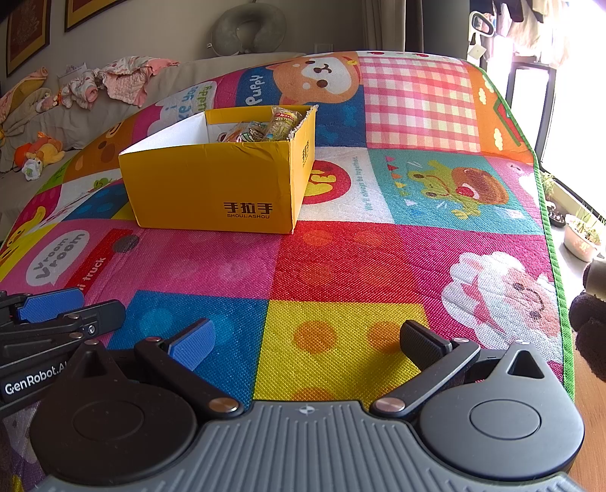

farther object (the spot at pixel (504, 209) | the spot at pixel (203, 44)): The spot at pixel (203, 44).
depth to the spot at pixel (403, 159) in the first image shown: 0.363 meters.
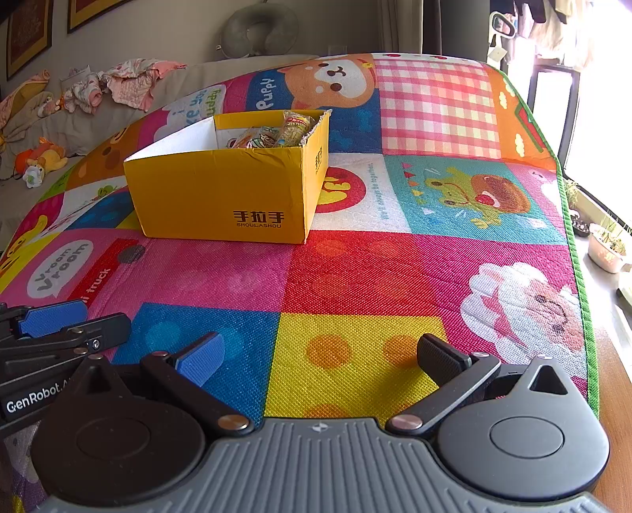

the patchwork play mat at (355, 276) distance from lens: 0.205 meters.
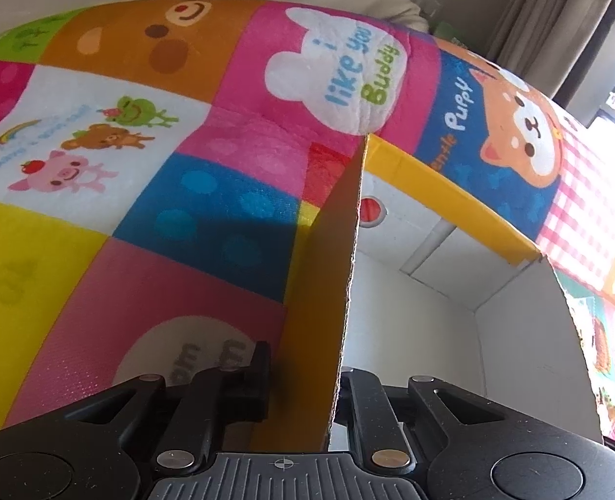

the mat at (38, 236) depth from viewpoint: 0.152 meters.
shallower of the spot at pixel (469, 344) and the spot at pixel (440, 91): The spot at pixel (469, 344).
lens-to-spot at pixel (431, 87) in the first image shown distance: 0.367 meters.
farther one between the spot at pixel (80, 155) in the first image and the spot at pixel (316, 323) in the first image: The spot at pixel (80, 155) in the first image.
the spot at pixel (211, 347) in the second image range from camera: 0.115 meters.
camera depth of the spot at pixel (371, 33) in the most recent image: 0.333 meters.
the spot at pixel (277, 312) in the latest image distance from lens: 0.183 meters.
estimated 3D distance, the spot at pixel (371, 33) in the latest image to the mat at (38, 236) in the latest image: 0.350 meters.
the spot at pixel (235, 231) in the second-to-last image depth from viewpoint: 0.227 meters.
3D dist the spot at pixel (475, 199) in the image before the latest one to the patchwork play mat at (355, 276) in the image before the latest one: 0.211 meters.
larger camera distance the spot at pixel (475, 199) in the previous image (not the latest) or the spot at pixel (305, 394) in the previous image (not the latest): The spot at pixel (475, 199) in the previous image (not the latest).
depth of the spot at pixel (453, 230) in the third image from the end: 0.246 meters.
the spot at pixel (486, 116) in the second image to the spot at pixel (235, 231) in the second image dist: 0.417 meters.
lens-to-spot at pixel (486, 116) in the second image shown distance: 0.370 meters.
